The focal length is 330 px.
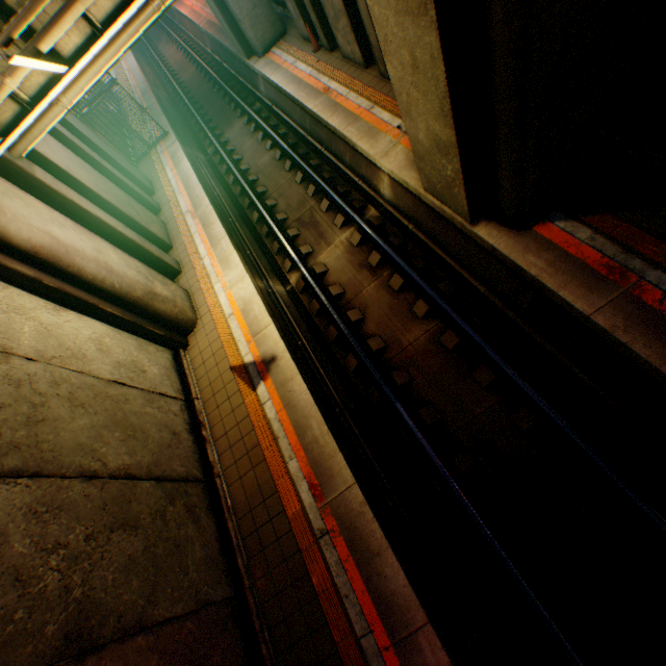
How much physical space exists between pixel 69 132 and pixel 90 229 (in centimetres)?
455

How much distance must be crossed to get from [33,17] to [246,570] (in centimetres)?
890

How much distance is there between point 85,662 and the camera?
355 centimetres

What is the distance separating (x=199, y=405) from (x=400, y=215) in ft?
22.5

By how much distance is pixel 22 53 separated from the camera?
16.9 ft

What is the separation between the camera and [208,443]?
284 inches

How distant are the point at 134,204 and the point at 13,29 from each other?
673 cm

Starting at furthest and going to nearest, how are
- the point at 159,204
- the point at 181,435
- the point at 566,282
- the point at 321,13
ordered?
the point at 159,204
the point at 321,13
the point at 181,435
the point at 566,282

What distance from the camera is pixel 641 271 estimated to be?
16.3ft

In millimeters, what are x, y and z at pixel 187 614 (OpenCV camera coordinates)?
(-2055, 3986, 4715)

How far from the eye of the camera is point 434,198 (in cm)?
715

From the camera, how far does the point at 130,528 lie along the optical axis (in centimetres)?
483

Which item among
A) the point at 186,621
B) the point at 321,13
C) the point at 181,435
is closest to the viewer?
the point at 186,621

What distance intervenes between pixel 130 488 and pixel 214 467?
72.4 inches

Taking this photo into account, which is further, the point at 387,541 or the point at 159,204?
the point at 159,204

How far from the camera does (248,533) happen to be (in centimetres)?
614

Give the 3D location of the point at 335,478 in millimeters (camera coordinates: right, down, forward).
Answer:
(46, 2539, 5824)

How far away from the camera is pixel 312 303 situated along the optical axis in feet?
29.7

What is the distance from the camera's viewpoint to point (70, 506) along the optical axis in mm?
4375

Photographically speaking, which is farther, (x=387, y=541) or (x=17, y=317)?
(x=17, y=317)

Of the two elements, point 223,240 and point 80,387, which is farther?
point 223,240

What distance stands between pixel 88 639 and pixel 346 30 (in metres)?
13.8

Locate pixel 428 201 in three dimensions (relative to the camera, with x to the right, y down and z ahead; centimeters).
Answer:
(213, -294, 744)
